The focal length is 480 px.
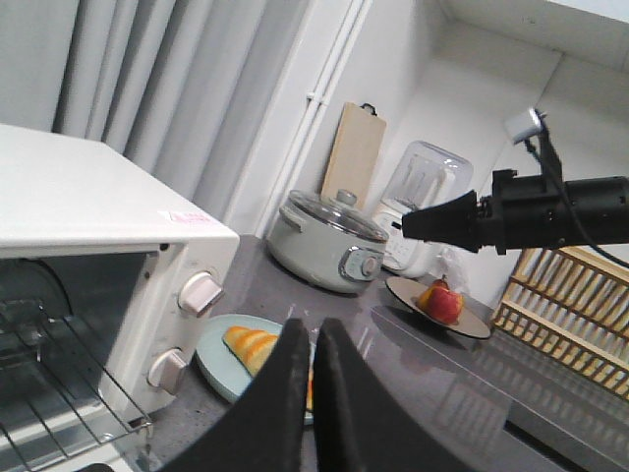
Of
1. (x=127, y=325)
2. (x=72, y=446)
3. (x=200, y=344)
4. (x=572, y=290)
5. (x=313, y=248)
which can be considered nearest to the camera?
(x=72, y=446)

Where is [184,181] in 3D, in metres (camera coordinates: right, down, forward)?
(-0.241, -0.065, 0.893)

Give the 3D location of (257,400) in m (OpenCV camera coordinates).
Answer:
(-0.009, 0.029, 0.077)

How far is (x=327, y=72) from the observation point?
108.7cm

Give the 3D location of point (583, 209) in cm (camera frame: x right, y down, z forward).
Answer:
(21.4, -0.5, 39.0)

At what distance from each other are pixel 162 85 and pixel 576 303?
3.221 feet

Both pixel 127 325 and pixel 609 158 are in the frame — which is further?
pixel 609 158

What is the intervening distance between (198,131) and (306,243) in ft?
0.962

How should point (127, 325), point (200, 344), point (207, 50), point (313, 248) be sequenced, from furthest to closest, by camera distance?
point (313, 248) → point (207, 50) → point (200, 344) → point (127, 325)

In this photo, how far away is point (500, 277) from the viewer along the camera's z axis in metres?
1.376

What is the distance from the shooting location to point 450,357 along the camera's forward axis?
2.901ft

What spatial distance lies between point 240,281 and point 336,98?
0.565m

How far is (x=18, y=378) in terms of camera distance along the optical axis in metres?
0.397

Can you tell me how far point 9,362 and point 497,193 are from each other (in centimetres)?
43.6

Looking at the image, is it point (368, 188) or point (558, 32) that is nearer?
point (558, 32)

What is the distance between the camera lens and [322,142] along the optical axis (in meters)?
1.218

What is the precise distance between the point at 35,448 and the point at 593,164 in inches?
52.38

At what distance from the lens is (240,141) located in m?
0.972

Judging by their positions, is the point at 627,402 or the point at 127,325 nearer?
the point at 127,325

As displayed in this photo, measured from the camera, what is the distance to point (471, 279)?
1416 millimetres

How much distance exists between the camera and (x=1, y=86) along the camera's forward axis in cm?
59.1

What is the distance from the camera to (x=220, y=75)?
0.844m

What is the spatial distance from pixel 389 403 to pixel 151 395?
394 millimetres
